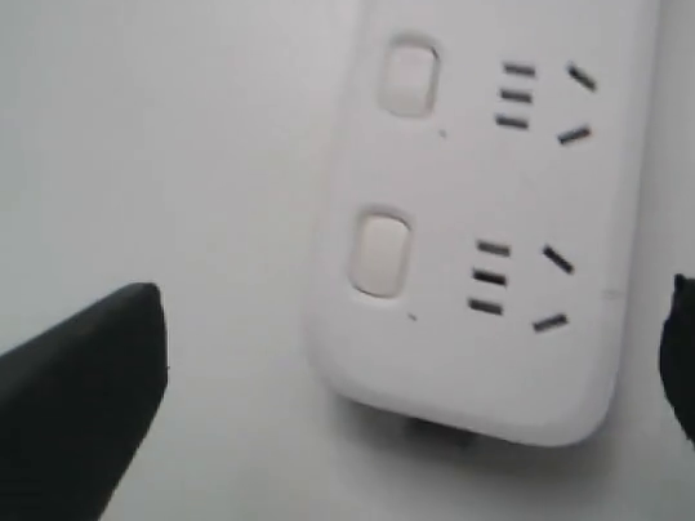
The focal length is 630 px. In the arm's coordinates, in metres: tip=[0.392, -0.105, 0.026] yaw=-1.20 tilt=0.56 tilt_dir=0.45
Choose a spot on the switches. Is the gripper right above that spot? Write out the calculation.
Switches: pixel (379, 253)
Spot straight below the gripper: (422, 345)
Gap right in the image ~ -0.010 m
Gap up in the image ~ 0.020 m
Image right, in the arm's axes = (cos(yaw), sin(yaw)) = (cos(-1.20), sin(-1.20)) = (0.362, -0.932)
Image up, in the arm's axes = (-sin(yaw), cos(yaw)) = (0.932, 0.362)
Move = gap right * image right + gap up * image up = -0.010 * (0.362, -0.932) + 0.020 * (0.932, 0.362) = (0.015, 0.017) m
New position = tip + move = (0.392, -0.105) + (0.015, 0.017) = (0.407, -0.088) m
Length of the move = sqrt(0.015**2 + 0.017**2) = 0.023 m
Lined up (within 0.02 m)? 0.023 >= 0.02, so no
